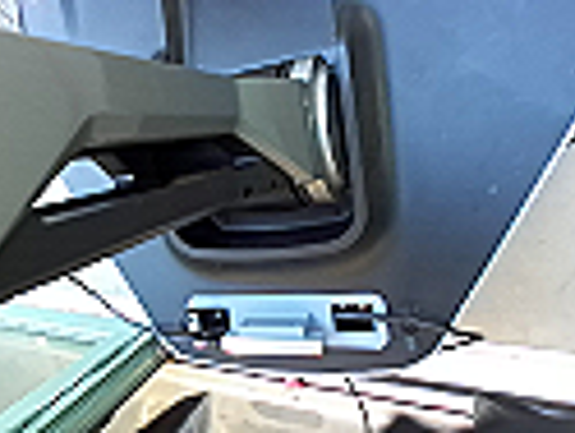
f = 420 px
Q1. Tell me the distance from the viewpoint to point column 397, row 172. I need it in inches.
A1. 15 in

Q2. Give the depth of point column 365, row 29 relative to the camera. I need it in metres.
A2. 0.38 m

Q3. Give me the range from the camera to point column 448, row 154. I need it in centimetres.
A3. 36 cm

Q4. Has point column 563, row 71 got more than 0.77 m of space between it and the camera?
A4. no

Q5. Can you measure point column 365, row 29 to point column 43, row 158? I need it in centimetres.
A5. 33 cm

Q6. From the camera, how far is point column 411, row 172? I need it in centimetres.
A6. 37 cm

